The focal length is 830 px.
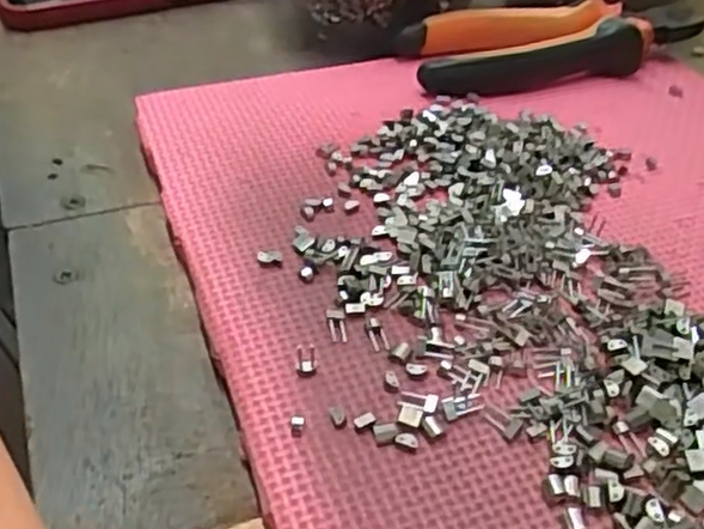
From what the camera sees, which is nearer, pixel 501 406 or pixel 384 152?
pixel 501 406

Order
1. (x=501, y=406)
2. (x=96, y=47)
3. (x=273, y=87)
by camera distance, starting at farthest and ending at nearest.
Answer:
(x=96, y=47) > (x=273, y=87) > (x=501, y=406)

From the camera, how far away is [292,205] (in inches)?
12.43

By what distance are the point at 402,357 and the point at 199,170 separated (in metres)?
0.13

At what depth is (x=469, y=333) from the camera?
269mm

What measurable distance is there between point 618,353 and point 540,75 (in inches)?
7.06

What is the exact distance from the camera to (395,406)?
24.5cm

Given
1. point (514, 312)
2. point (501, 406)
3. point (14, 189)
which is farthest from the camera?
point (14, 189)

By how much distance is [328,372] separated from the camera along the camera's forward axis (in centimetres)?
25.6

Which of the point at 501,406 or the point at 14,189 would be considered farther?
the point at 14,189

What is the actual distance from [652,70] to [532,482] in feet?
0.86

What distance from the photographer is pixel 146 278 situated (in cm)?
30.8

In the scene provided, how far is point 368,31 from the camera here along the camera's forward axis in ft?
1.44

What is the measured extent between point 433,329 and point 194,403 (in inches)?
3.16

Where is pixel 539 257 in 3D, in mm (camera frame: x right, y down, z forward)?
(67, -2, 294)

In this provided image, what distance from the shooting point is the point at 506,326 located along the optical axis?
270 mm

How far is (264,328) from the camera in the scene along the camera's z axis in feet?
0.89

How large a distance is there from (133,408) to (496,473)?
0.12 meters

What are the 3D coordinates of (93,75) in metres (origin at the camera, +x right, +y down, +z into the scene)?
(-0.132, -0.097, 0.425)

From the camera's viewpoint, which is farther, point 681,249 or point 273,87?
point 273,87

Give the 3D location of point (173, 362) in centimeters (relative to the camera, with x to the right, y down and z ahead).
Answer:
(-5.9, 3.3, 27.7)

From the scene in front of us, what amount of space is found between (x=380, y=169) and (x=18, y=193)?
5.87 inches

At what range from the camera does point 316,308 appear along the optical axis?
0.908ft
